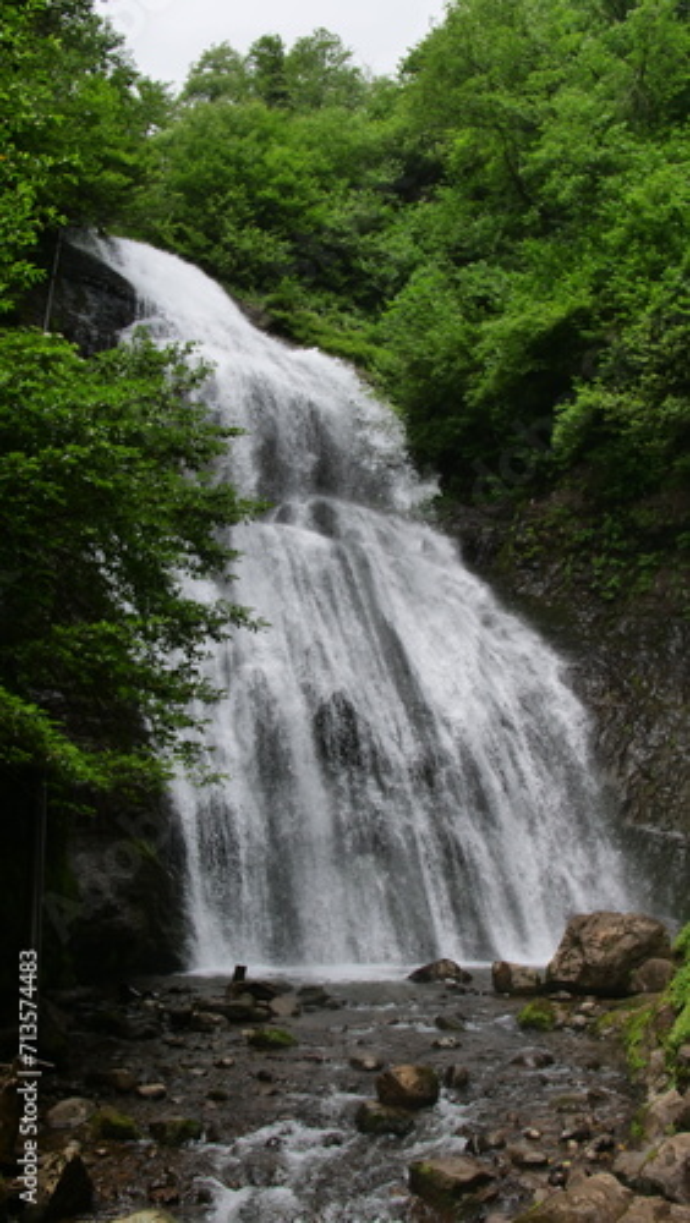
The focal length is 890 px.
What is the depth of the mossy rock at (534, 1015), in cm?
770.7
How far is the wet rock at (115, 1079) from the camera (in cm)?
607.0
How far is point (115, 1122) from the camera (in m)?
5.25
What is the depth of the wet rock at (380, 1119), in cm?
548.4
